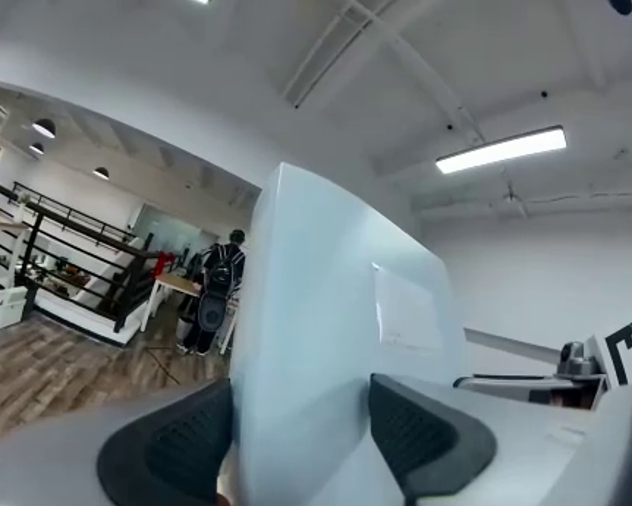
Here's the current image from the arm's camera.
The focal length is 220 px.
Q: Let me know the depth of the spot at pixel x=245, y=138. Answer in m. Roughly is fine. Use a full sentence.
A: From where the picture was taken, the spot at pixel x=245, y=138 is about 2.43 m away.
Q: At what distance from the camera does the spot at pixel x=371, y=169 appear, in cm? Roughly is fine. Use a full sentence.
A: The depth of the spot at pixel x=371, y=169 is 332 cm.
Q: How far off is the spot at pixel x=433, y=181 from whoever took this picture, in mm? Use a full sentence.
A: The z-distance from the camera to the spot at pixel x=433, y=181 is 3109 mm.
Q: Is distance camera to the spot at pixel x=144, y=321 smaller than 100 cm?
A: no
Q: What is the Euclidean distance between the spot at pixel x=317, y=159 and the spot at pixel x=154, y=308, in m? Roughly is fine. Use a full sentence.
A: Taking depth into account, the spot at pixel x=317, y=159 and the spot at pixel x=154, y=308 are 3.50 m apart.
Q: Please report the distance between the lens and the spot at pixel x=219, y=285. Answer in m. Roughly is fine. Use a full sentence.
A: Seen from the camera, the spot at pixel x=219, y=285 lies at a depth of 2.46 m.
